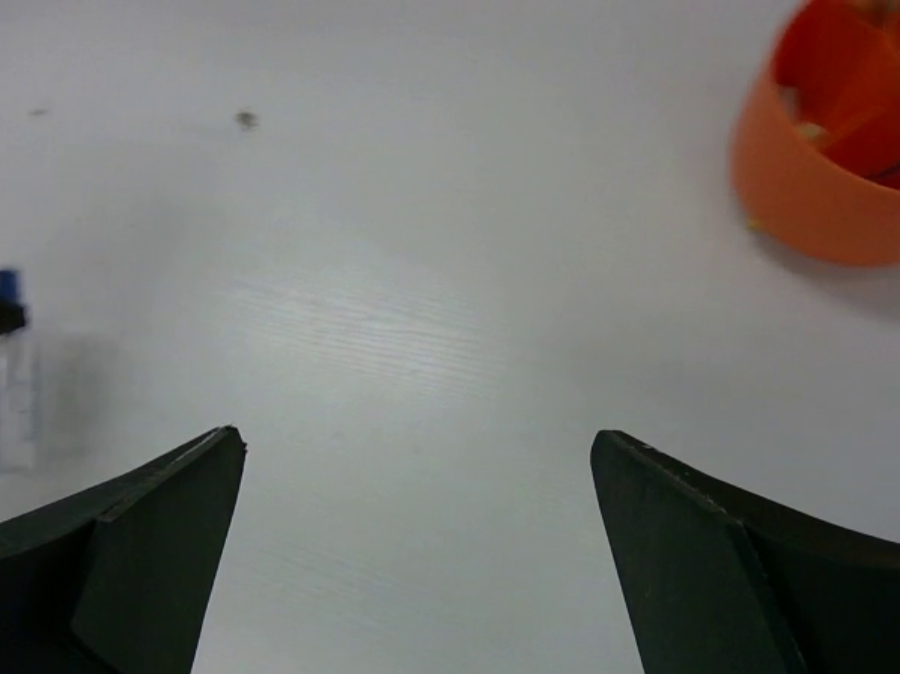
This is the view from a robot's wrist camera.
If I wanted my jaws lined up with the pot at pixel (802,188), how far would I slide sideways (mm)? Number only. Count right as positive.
205

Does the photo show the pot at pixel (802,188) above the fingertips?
yes

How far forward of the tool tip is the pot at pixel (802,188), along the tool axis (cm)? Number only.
19.1

